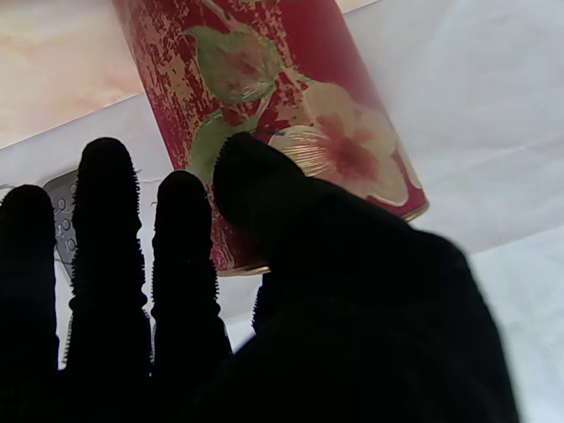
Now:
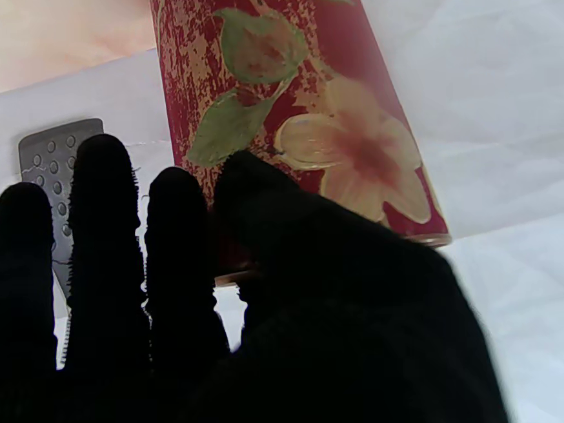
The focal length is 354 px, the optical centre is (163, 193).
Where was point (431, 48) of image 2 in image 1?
[439, 58]
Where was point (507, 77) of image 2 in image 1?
[519, 80]
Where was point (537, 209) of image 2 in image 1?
out of view
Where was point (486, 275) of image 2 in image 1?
[521, 283]
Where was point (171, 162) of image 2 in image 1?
hidden
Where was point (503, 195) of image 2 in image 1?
[530, 199]
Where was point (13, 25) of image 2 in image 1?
[32, 81]
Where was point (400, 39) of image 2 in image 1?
[407, 52]
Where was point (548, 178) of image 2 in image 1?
out of view
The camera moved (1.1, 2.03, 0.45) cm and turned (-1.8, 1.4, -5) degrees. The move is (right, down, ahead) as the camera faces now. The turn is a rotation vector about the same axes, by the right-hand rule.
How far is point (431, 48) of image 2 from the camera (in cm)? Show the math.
Match in image 1: (439, 58)
Lens distortion: small
Corrected for the turn = (439, 58) rotated by (1.8, -1.4, 5) degrees = (439, 72)
Disparity in y = 72 - 48 = 24 px
Pixels from centre = 72 - 193 = -121 px
Depth = (focal length * move down - pixels from centre * move ahead) / disparity = (354 * 2.03 - (-121) * 0.45) / 24 = (718.62 - (-54.45)) / 24 = 773.07 / 24 = 32.2 cm
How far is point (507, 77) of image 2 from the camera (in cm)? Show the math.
Match in image 1: (519, 80)
Lens distortion: too large to triangulate
Estimated depth ~ 30.5 cm
